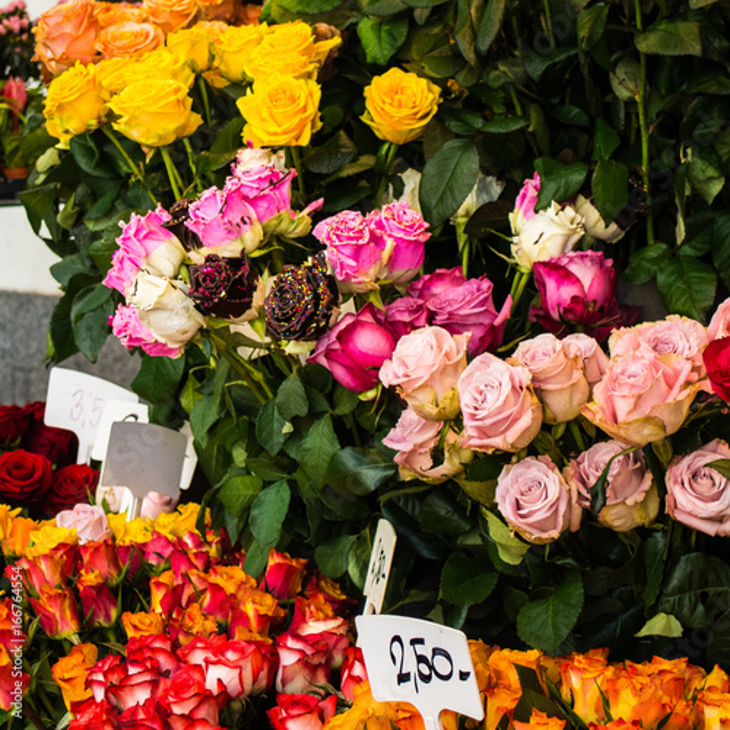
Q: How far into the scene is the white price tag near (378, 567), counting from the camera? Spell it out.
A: Ninety-one centimetres
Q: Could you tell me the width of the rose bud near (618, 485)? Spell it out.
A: Six centimetres
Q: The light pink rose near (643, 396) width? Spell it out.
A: Six centimetres
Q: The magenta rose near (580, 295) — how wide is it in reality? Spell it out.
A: Six centimetres
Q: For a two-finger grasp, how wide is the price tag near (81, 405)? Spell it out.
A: Nine centimetres
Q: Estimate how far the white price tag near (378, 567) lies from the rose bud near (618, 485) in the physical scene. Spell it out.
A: Nineteen centimetres
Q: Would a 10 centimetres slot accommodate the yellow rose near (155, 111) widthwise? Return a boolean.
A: True
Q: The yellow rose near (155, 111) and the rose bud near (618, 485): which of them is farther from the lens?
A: The yellow rose
